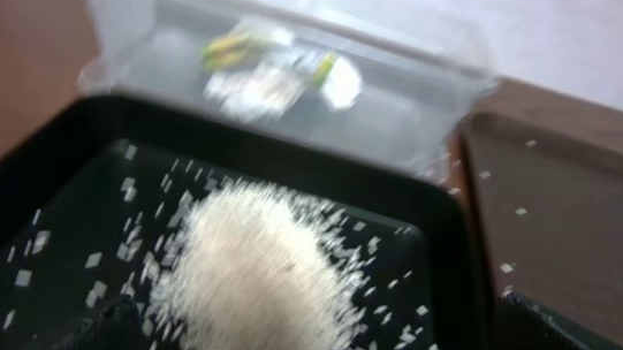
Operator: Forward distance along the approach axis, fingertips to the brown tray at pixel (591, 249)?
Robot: 19.0 centimeters
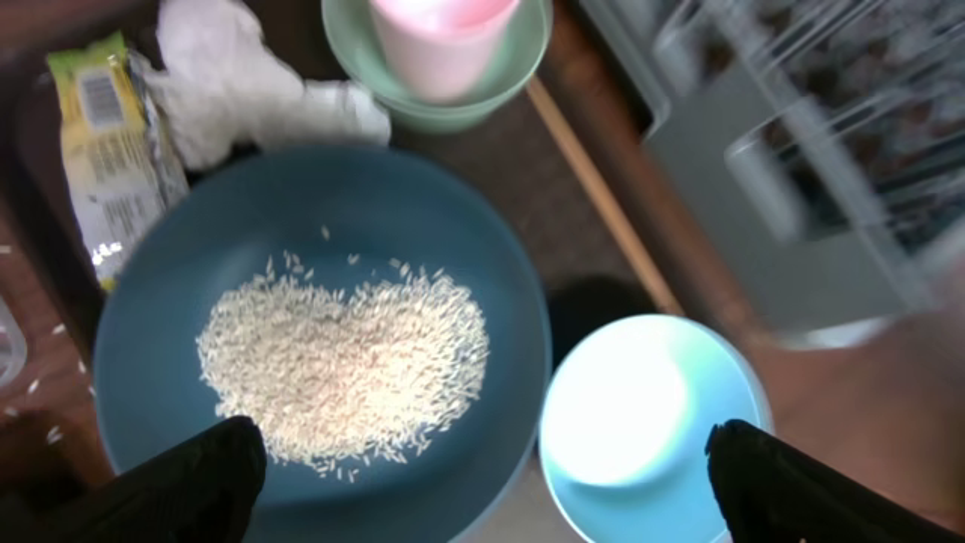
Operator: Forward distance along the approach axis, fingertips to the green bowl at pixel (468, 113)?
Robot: 19.9 centimeters
